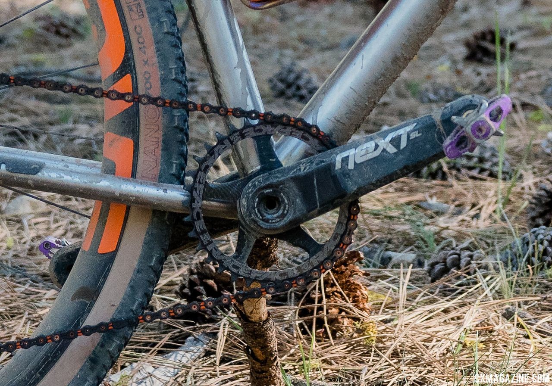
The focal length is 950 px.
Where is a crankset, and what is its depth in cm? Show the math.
Position in the image: (328, 186)
Edges: (198, 247), (509, 104)
Size in pixels = √((509 − 198)² + (247 − 104)²) = 342 px
Actual size ≈ 26.2 cm
Distance = focal length × actual size ÷ size in pixels = 950 × 26.2 ÷ 342 = 72.8 cm
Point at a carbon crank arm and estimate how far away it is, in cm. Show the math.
Position in the image: (349, 170)
Edges: (240, 219), (488, 104)
Size in pixels = √((488 − 240)² + (219 − 104)²) = 273 px
Actual size ≈ 20.8 cm
Distance = focal length × actual size ÷ size in pixels = 950 × 20.8 ÷ 273 = 72.4 cm
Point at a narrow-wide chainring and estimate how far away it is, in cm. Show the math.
Position in the image: (291, 236)
Edges: (207, 152), (319, 276)
Size in pixels = √((319 − 207)² + (276 − 152)²) = 167 px
Actual size ≈ 12.8 cm
Distance = focal length × actual size ÷ size in pixels = 950 × 12.8 ÷ 167 = 72.8 cm
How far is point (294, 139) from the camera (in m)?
0.754
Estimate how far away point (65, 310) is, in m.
0.749
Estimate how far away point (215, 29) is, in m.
0.742
